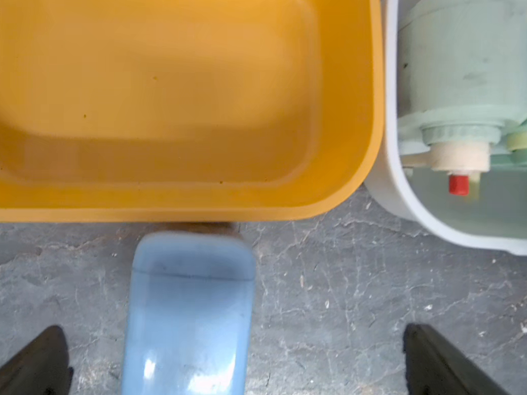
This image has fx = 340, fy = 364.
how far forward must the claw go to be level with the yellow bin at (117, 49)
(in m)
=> 0.165 m.
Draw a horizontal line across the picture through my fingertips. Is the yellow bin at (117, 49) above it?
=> Yes.
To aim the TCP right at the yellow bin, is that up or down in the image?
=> Up.
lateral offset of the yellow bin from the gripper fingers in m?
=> Left by 0.074 m.
